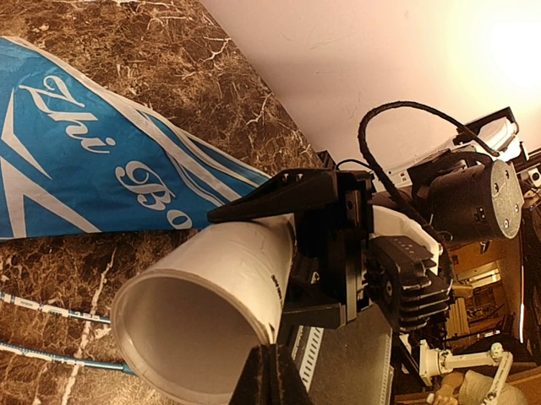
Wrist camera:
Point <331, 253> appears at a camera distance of 19.4 centimeters.
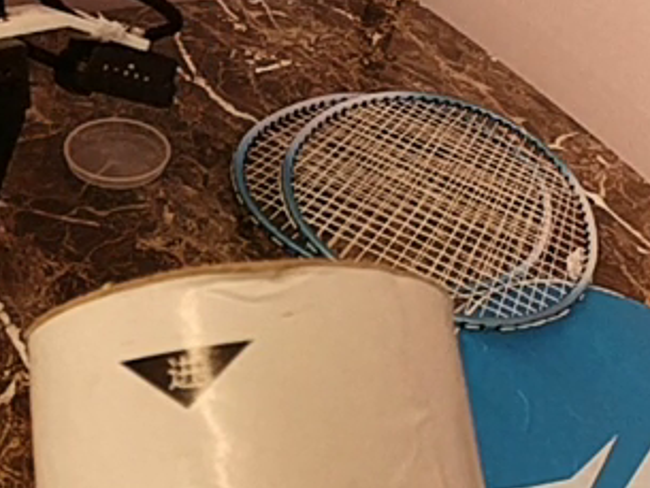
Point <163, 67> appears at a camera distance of 31.8 centimeters.
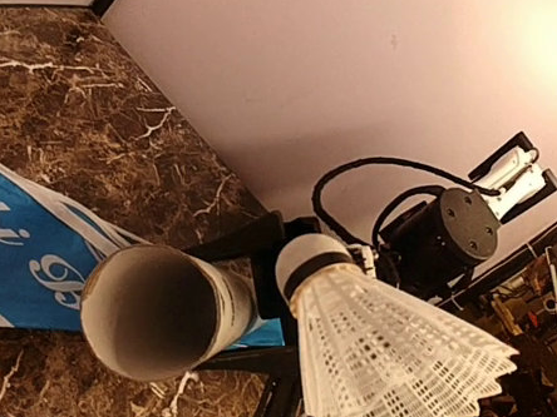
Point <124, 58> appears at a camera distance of 77.8 centimeters.
